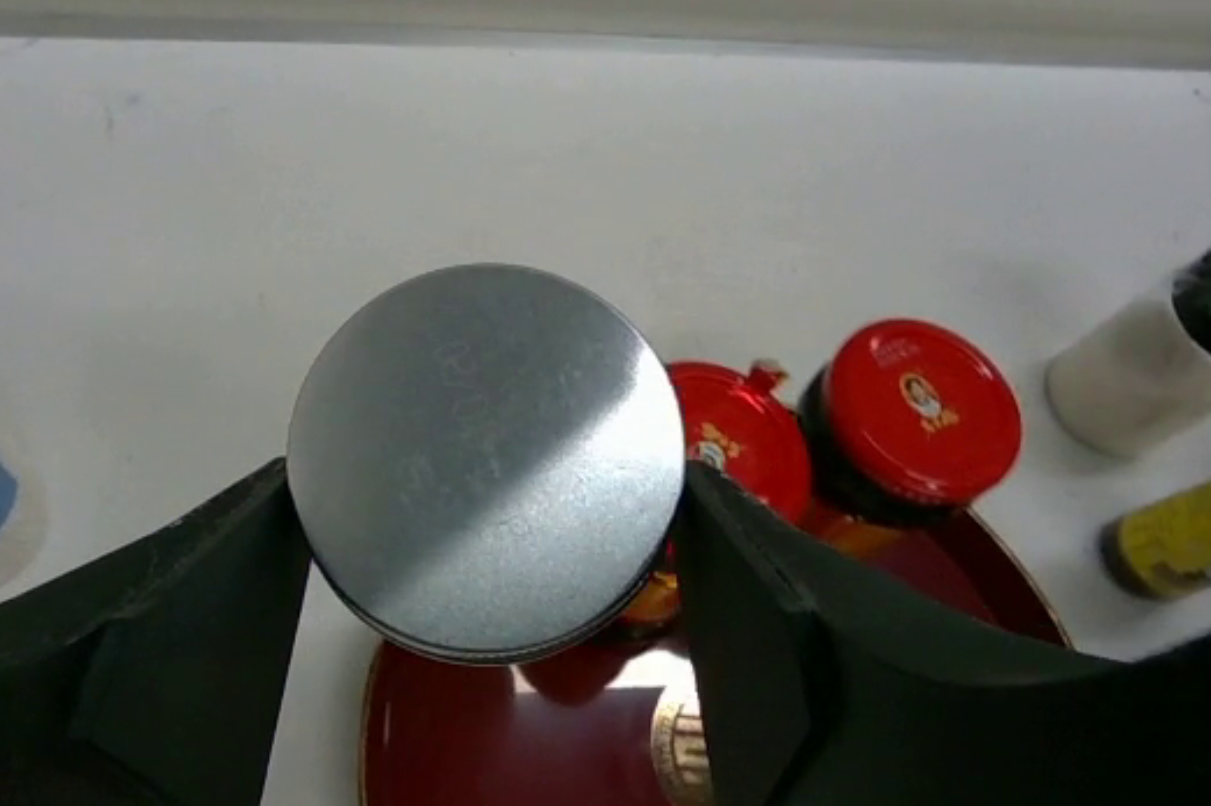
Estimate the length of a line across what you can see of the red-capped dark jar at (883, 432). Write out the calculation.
Actual size ≈ 6.2 cm
Edges: (820, 369), (961, 510)
Apparent size = √((961 − 820)² + (510 − 369)²) = 199 px
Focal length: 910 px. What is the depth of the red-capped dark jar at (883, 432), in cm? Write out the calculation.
Depth = focal length × actual size ÷ apparent size = 910 × 6.2 ÷ 199 = 28.4 cm
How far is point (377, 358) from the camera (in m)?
0.131
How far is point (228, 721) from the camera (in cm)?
10.9
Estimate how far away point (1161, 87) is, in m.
0.603
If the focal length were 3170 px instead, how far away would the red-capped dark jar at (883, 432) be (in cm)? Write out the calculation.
Depth = focal length × actual size ÷ apparent size = 3170 × 6.2 ÷ 199 = 98.8 cm
